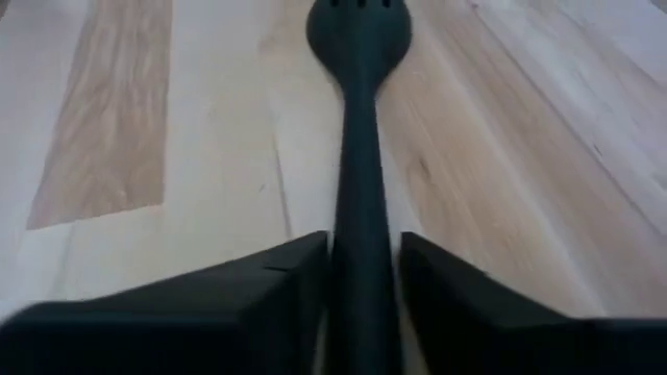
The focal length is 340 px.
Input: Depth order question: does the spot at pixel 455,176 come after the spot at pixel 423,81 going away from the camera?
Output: No.
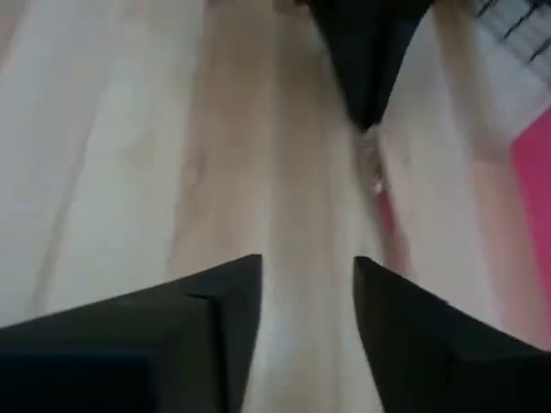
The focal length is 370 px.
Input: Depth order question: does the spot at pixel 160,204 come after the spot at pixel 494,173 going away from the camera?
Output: No.
